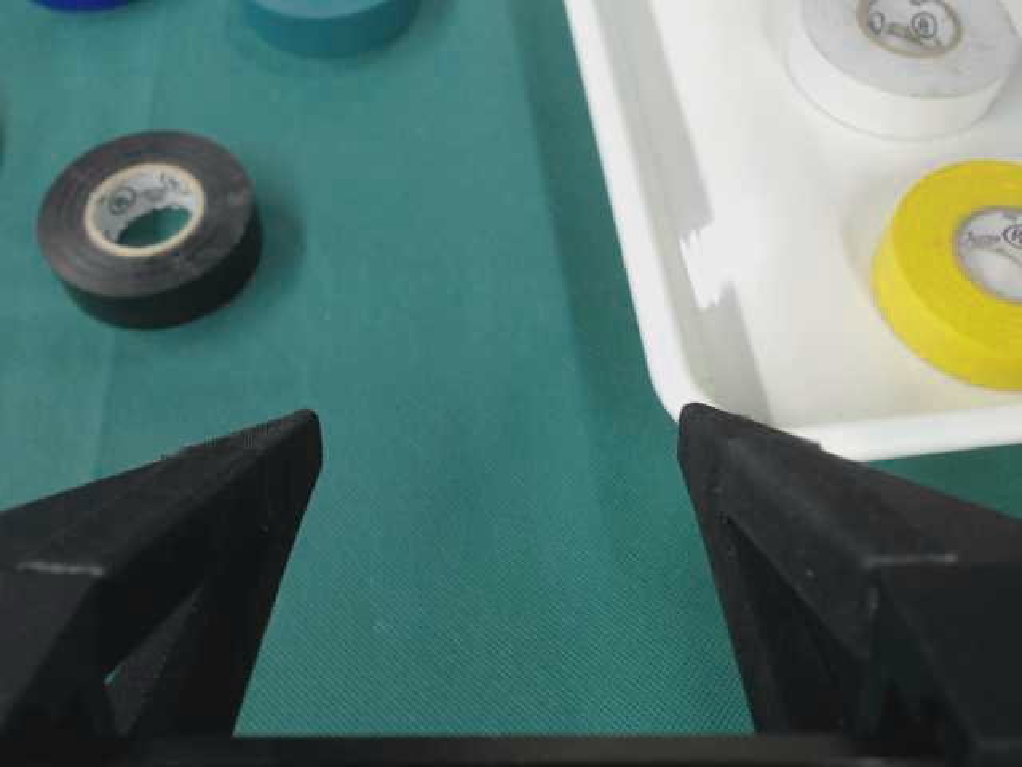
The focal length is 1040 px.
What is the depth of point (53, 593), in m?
0.085
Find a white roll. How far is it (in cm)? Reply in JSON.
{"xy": [896, 67], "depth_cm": 34.9}
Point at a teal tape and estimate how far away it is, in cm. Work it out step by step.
Position in the image: (313, 27)
Endpoints: (254, 27), (404, 27)
Size in the image = 404 − 254 = 150 px
Actual size ≈ 5.5 cm
Distance from the camera = focal length × actual size ÷ size in the image = 1040 × 5.5 ÷ 150 = 38.1 cm
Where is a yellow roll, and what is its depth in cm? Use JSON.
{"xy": [949, 259], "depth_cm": 30.9}
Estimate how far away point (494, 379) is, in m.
0.311
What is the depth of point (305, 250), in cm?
33.6
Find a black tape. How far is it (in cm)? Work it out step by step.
Position in the image: (162, 288)
Endpoints: (45, 257), (254, 204)
Size in the image = √((254 − 45)² + (257 − 204)²) = 216 px
Actual size ≈ 6.4 cm
Distance from the camera = focal length × actual size ÷ size in the image = 1040 × 6.4 ÷ 216 = 30.8 cm
